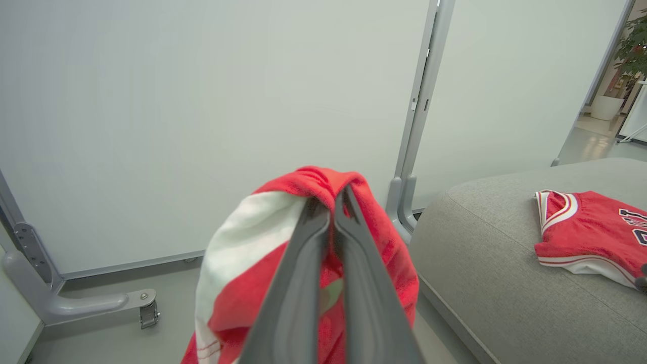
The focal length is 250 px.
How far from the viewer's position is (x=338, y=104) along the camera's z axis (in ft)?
2.14

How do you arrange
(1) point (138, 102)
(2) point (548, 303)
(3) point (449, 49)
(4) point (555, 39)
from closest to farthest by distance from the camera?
(2) point (548, 303), (1) point (138, 102), (3) point (449, 49), (4) point (555, 39)

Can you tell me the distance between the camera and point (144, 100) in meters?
0.48

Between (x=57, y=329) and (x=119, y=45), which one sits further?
(x=57, y=329)

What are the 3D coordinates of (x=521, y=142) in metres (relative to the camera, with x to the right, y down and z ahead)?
(0.854, -0.132, 1.046)

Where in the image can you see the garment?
(238,262)

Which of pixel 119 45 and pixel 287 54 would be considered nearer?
pixel 119 45

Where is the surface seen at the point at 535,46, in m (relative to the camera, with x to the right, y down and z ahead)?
(0.734, -0.442, 0.828)

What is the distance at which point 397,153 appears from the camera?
0.80 metres

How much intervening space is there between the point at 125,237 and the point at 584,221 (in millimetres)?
935

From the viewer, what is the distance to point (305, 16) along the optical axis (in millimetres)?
529

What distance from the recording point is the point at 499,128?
0.95m

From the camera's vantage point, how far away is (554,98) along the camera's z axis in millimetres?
996

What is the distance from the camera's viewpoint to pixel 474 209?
51.8 cm

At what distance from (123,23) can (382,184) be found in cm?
76.0

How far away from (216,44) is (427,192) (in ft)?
2.76

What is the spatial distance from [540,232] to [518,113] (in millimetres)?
723

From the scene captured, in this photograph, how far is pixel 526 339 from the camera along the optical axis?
390 mm
